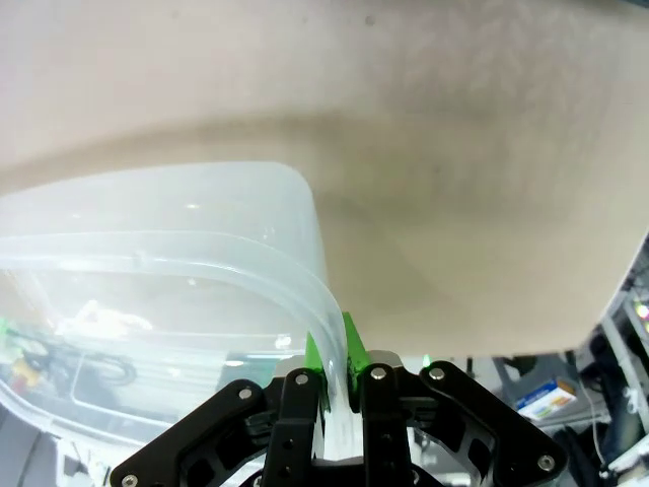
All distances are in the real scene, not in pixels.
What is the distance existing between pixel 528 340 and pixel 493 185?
16.8 cm

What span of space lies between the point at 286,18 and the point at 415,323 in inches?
8.87

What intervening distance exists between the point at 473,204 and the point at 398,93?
81 millimetres

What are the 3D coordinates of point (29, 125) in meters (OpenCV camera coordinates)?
(-0.203, -0.086, 0.184)

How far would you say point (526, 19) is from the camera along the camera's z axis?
0.134 m

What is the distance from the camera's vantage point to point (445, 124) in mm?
176

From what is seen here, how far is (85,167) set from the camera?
0.205 meters

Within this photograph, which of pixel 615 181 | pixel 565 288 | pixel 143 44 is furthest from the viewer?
pixel 565 288

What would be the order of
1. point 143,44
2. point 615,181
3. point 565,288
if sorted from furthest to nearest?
point 565,288
point 615,181
point 143,44

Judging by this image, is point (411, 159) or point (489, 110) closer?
point (489, 110)

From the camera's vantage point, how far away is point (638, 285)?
4.251 feet

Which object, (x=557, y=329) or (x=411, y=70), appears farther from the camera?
(x=557, y=329)

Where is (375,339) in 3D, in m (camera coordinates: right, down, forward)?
(0.041, 0.071, 0.290)

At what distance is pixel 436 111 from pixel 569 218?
4.68 inches

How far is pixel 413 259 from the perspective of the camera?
23.5cm

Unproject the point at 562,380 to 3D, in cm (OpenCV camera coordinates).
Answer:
(91.1, 50.0, 114.6)

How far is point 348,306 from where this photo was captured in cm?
26.7

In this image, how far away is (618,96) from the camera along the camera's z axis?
14.8 centimetres

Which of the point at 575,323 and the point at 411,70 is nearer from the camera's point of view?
the point at 411,70

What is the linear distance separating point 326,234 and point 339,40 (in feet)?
0.381

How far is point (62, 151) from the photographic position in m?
0.198

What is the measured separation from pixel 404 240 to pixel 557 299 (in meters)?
0.145

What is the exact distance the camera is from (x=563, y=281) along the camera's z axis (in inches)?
9.40
